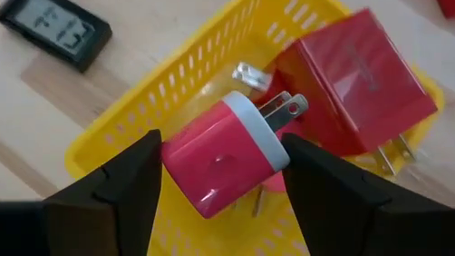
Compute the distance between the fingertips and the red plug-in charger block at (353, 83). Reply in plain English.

It's 0.062 m.

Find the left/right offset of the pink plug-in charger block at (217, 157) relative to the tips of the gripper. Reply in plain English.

Should be 0.004 m to the left.

